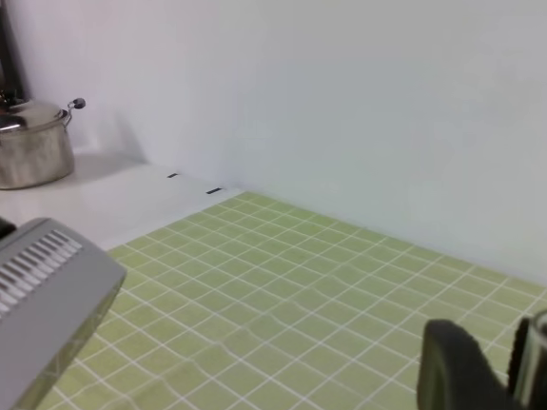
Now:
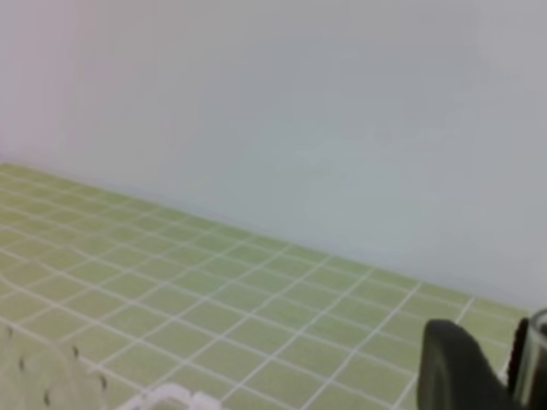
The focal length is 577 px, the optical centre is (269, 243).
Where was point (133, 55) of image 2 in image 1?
[372, 120]
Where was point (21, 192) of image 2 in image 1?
[272, 222]
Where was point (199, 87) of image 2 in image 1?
[430, 148]
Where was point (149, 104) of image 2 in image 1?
[382, 157]
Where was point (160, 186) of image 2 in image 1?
[385, 220]
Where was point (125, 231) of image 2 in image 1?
[366, 261]
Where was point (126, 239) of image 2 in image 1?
[370, 269]
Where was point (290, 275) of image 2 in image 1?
[515, 307]
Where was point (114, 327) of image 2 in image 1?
[390, 348]
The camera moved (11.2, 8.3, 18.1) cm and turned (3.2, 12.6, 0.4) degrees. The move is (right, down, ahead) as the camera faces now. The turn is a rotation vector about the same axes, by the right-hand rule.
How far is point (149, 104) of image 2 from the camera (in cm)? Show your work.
In image 1: (382, 157)
Lens distortion: small
With the camera's turn undone = (382, 157) rotated by (-3.2, -12.6, -0.4) degrees = (253, 191)
Shift in x = 253 - 149 = 104 px
Pixels from centre = 253 - 269 = -16 px
Depth = (focal length * move right - pixels from centre * move ahead) / shift = (577 * 11.2 - (-16) * 18.1) / 104 = (6462.4 - (-289.6)) / 104 = 6752 / 104 = 64.9 cm
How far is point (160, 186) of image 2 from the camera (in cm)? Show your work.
In image 1: (385, 220)
Lens distortion: small
With the camera's turn undone = (385, 220) rotated by (-3.2, -12.6, -0.4) degrees = (256, 252)
Shift in x = 256 - 160 = 96 px
Pixels from centre = 256 - 269 = -13 px
Depth = (focal length * move right - pixels from centre * move ahead) / shift = (577 * 11.2 - (-13) * 18.1) / 96 = (6462.4 - (-235.3)) / 96 = 6697.7 / 96 = 69.8 cm
